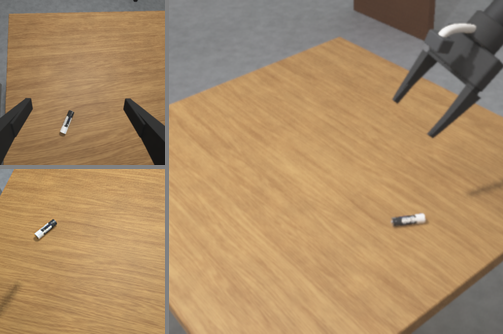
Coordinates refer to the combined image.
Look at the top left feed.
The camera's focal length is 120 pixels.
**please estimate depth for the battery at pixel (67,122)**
roughly 34.2 centimetres

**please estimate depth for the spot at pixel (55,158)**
roughly 32.0 centimetres

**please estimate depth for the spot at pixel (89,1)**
roughly 167.4 centimetres

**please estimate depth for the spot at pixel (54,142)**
roughly 33.4 centimetres

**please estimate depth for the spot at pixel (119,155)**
roughly 34.7 centimetres

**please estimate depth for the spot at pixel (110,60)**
roughly 46.7 centimetres

